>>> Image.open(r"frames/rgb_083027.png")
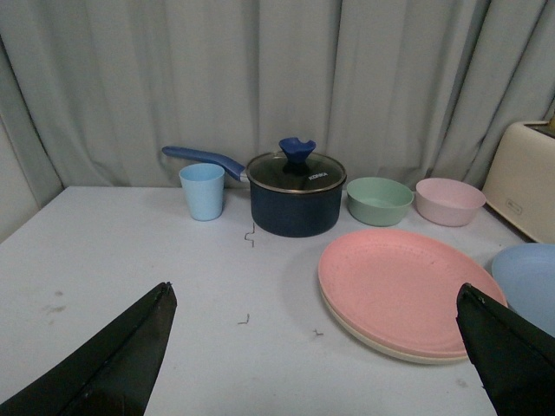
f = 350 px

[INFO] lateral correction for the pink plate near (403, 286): Right.
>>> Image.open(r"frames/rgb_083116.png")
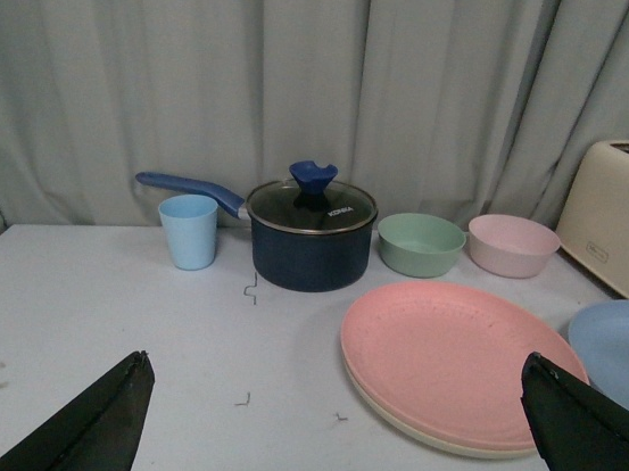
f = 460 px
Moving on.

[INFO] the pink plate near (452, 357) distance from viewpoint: 462 mm.
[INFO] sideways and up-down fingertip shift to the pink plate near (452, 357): Right 161 mm, down 248 mm.
